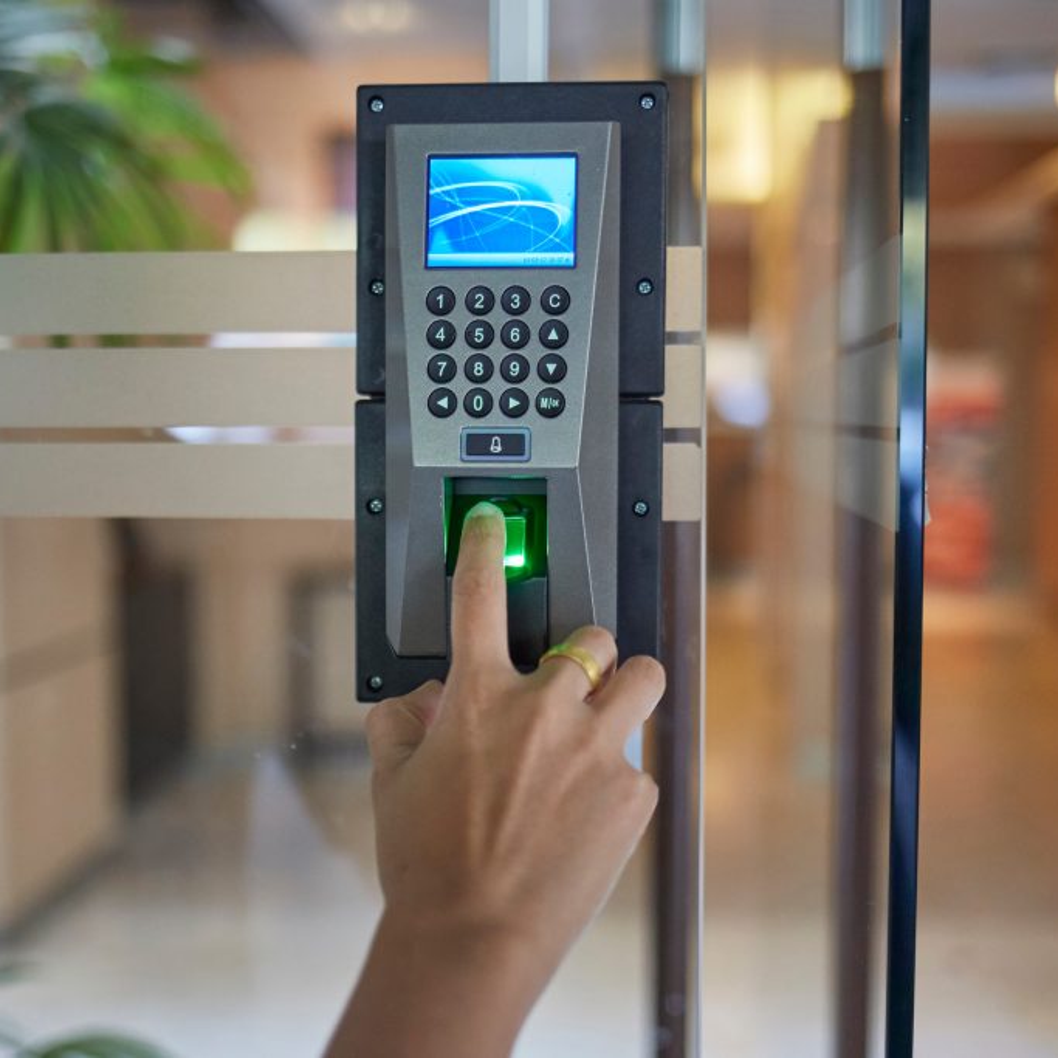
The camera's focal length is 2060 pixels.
length (the fingerprint scanner device): 19.6 cm.
depth of the black device bezel located at (632, 343): 70.7 cm.
true length of the black device bezel located at (632, 343): 20.6 cm.
the fingerprint scanner device measured width: 10.2 cm.
width (the black device bezel located at (632, 343)): 10.4 cm.
